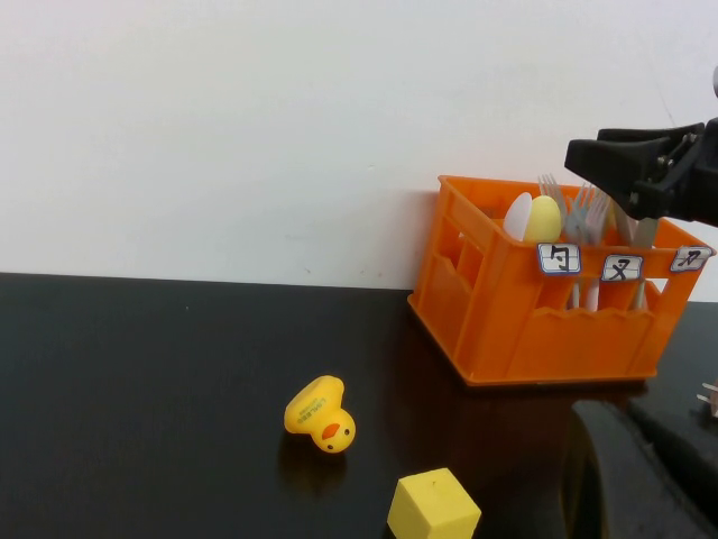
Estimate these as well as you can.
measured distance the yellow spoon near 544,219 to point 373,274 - 22.1 cm
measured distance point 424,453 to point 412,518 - 9.5 cm
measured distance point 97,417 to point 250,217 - 23.5 cm
